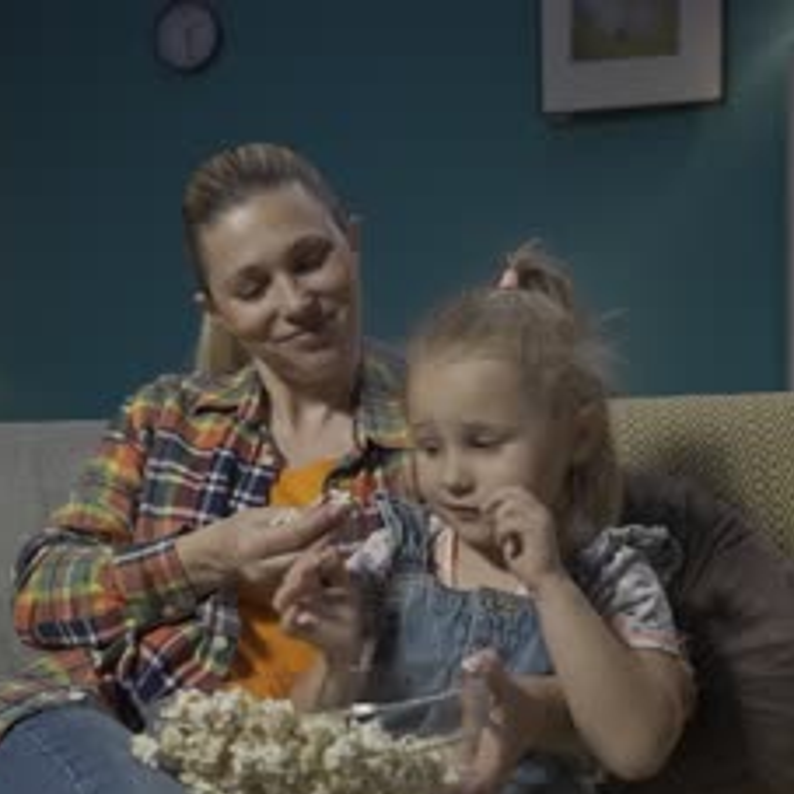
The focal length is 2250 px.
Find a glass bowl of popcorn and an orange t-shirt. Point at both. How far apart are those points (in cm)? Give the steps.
Glass bowl of popcorn: at (316, 771), depth ≈ 172.0 cm
Orange t-shirt: at (260, 620), depth ≈ 209.1 cm
Offset in the image plane ≈ 9.2 cm
Depth offset = 209.1 − 172.0 = 37.1 cm
Total distance = √(offset in the image plane² + depth offset²) = √(9.2² + 37.1²) = 38.2 cm
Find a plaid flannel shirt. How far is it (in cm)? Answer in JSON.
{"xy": [138, 564], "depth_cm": 208.7}
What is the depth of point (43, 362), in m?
5.177
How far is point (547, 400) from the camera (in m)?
1.958
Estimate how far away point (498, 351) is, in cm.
195.3
